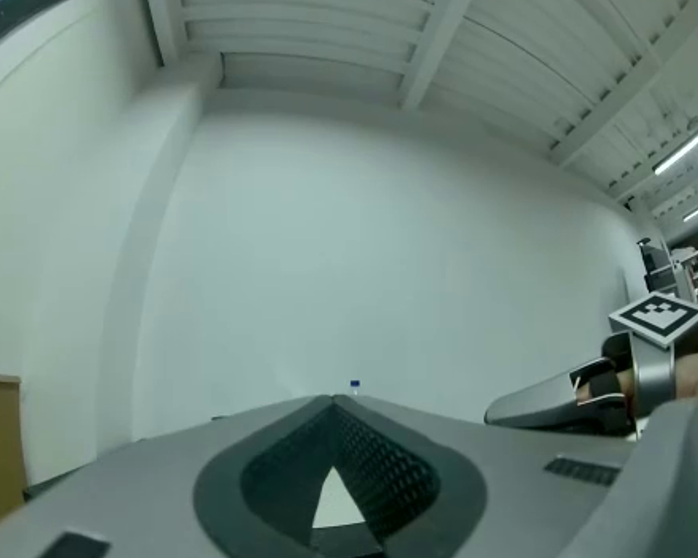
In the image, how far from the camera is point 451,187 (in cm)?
149.6

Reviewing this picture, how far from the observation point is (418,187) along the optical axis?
1.412 meters

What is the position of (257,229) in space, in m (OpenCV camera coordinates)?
(-0.425, -0.235, 1.057)

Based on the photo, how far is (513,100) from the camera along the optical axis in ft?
5.963

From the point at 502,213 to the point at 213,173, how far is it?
1884 mm

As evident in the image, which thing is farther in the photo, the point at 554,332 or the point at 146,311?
the point at 554,332

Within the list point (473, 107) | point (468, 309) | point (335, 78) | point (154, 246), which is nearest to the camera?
point (154, 246)

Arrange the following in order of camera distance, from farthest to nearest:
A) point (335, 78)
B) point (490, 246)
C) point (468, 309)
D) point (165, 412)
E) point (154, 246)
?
point (335, 78) → point (490, 246) → point (468, 309) → point (154, 246) → point (165, 412)

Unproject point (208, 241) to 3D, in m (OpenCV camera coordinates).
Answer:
(-0.635, -0.170, 0.976)

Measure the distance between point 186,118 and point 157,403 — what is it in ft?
4.697

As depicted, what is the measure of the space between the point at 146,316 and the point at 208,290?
0.949ft

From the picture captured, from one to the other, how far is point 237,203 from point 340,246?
554mm

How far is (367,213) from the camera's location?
1.243 m

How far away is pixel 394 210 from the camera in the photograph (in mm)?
1298

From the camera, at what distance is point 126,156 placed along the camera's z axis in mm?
769

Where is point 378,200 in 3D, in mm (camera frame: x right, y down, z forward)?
(166, -437, 1293)

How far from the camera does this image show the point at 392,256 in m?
1.187

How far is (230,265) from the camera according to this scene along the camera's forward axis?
967mm

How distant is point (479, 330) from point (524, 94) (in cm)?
241.9

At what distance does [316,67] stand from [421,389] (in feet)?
7.658

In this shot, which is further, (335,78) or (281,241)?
(335,78)

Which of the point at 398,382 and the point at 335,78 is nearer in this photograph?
the point at 398,382

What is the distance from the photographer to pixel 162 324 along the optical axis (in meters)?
0.805
